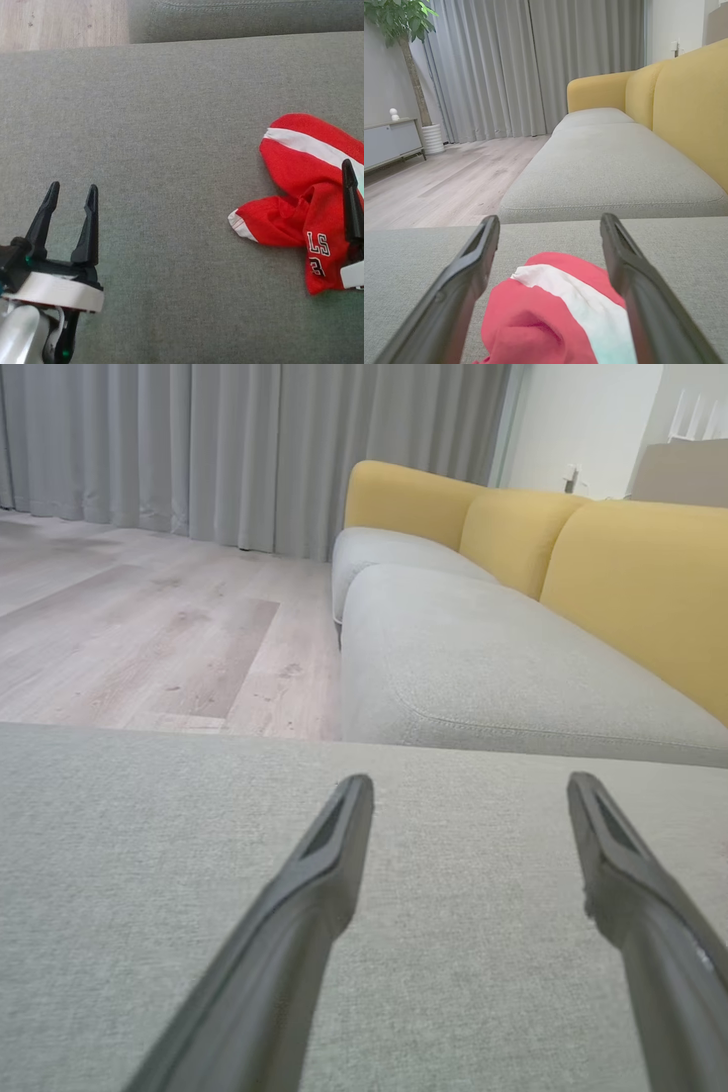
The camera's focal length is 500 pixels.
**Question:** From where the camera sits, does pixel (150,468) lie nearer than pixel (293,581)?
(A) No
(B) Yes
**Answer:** (A) No

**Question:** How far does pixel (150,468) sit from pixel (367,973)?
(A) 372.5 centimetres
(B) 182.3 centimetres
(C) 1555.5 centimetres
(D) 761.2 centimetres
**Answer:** (A) 372.5 centimetres

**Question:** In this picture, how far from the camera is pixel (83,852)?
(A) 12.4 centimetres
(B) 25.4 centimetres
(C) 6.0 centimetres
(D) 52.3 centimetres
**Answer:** (B) 25.4 centimetres

